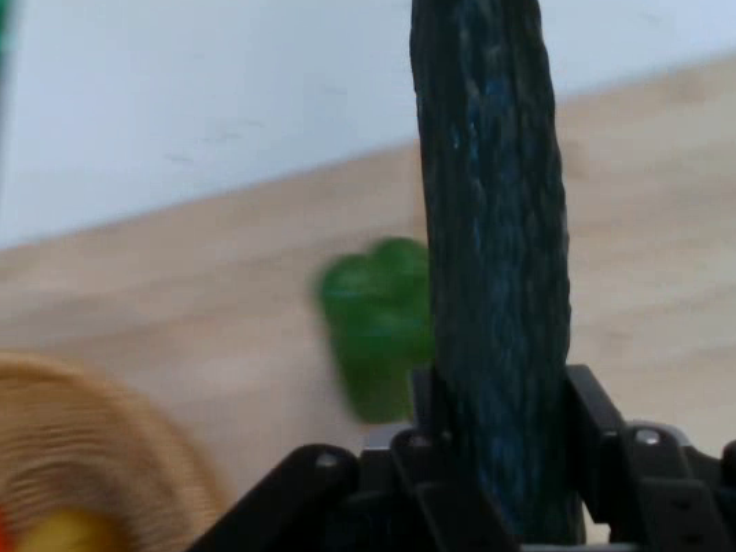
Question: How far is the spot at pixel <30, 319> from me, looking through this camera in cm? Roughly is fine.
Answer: 49

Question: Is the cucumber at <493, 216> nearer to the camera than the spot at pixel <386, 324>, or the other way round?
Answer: cucumber at <493, 216>

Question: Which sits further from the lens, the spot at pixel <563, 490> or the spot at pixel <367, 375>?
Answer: spot at pixel <367, 375>

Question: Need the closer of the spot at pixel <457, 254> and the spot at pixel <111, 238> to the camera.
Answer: spot at pixel <457, 254>

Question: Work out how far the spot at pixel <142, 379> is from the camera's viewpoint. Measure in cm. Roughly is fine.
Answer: 46

